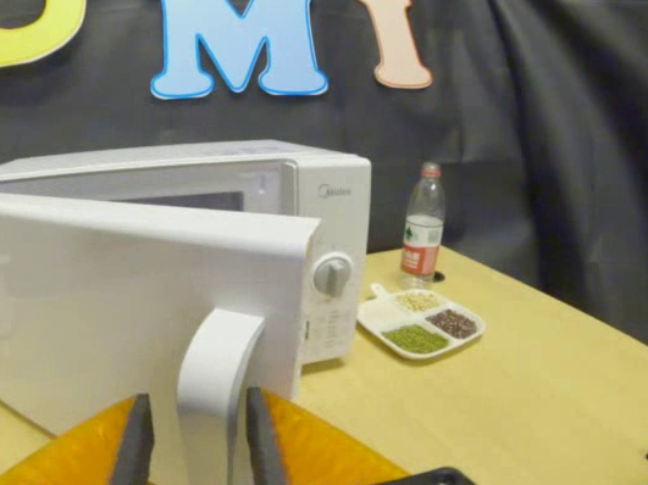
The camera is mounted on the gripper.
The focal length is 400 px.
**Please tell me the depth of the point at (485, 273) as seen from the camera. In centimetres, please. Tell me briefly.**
About 80.7 cm.

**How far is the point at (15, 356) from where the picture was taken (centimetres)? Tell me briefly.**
Roughly 22.0 cm.

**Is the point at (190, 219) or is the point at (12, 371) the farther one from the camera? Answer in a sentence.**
The point at (12, 371) is further away.

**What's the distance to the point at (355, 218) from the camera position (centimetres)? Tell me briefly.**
Roughly 40.5 cm.

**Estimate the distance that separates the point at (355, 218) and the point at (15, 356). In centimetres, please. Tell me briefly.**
Best guess: 34.8 cm.

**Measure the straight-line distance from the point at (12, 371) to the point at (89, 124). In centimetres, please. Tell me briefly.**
Approximately 54.0 cm.

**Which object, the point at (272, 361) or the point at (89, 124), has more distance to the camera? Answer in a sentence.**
The point at (89, 124) is further away.

